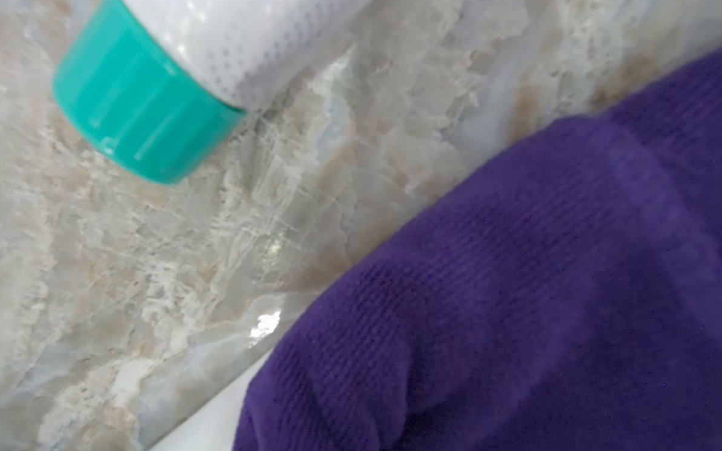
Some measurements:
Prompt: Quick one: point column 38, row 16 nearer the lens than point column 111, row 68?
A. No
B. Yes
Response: A

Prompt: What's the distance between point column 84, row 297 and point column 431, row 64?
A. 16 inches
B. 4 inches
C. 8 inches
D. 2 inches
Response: B

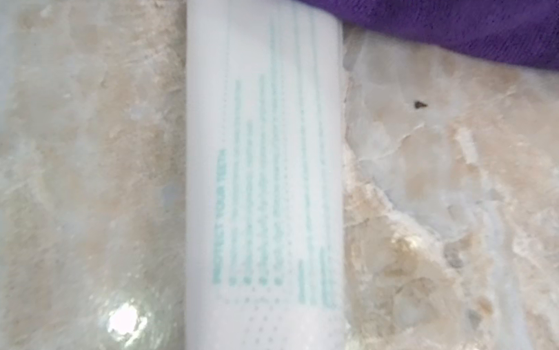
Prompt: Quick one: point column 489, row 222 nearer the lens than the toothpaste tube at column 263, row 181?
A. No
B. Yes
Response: A

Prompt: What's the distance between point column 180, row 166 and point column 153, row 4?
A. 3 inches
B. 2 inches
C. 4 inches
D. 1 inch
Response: B

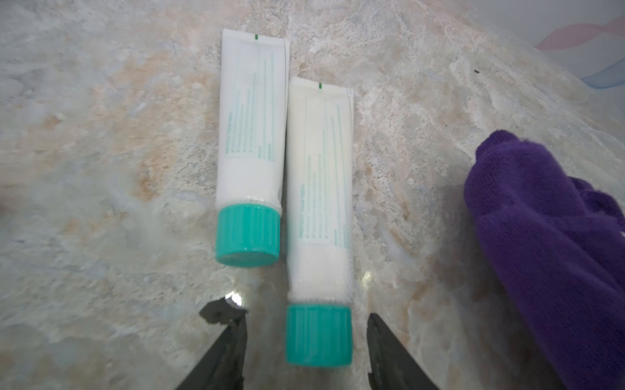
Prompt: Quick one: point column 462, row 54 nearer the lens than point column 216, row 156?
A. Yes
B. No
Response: B

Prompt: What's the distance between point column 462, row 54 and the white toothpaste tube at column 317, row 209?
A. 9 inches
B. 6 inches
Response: A

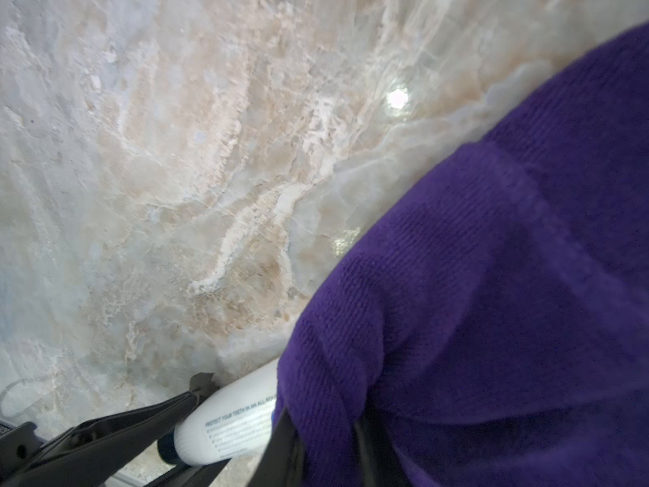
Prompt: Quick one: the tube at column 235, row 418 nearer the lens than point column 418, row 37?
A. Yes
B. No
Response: B

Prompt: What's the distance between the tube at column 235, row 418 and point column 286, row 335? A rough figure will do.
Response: 2 inches

